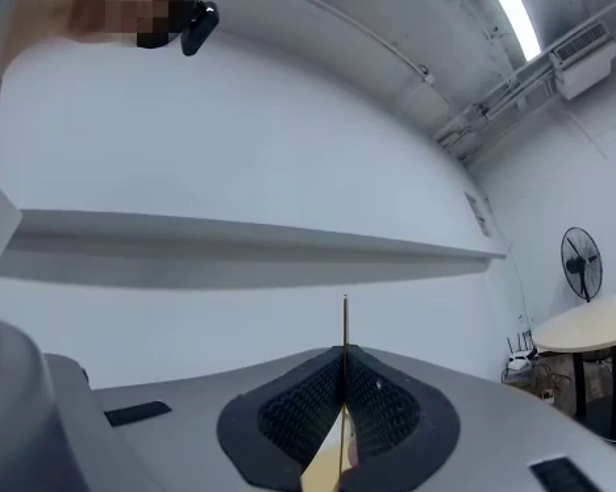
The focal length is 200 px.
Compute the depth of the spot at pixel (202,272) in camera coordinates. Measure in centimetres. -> 58.7
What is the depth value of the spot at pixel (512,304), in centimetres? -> 170.2
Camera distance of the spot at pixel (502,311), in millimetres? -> 1524
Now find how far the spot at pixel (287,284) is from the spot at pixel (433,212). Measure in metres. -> 1.049
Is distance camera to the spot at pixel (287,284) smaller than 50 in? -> Yes
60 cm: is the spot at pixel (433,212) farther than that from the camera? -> Yes
